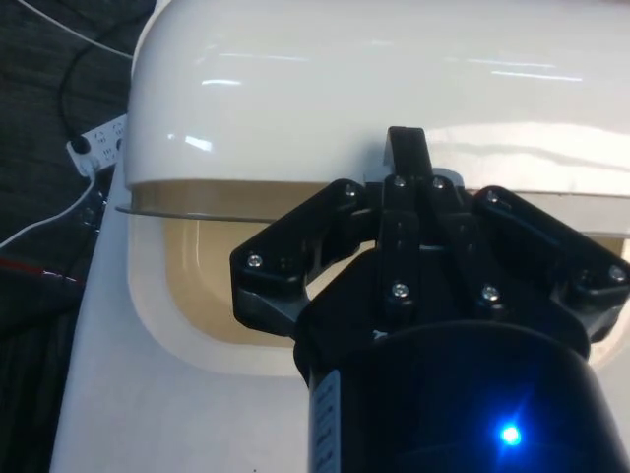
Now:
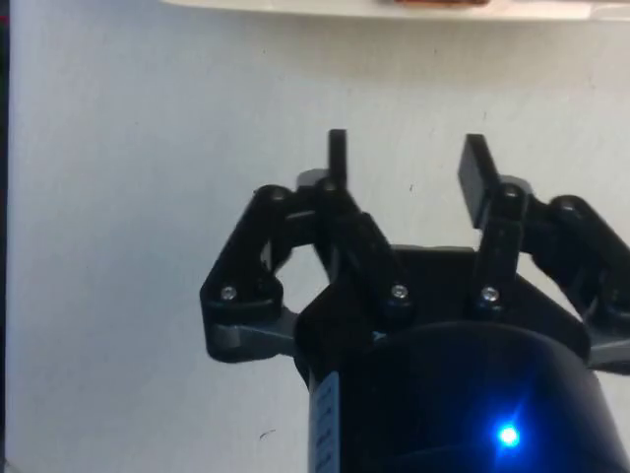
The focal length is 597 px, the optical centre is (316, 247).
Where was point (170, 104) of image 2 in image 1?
[193, 400]
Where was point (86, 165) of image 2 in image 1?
[119, 448]
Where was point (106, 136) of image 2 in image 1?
[139, 425]
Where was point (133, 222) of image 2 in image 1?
out of view
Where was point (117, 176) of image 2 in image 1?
[143, 457]
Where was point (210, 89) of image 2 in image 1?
[225, 388]
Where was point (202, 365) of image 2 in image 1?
out of view
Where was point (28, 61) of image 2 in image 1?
[85, 367]
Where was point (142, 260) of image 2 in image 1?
out of view
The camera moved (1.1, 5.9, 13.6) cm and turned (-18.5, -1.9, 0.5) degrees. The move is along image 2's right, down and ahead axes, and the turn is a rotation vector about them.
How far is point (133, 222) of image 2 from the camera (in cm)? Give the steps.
Same point in image 1: out of view, so can't triangulate
Depth: about 45.5 cm
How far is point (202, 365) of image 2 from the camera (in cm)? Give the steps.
Same point in image 1: out of view, so can't triangulate
Depth: about 49.9 cm
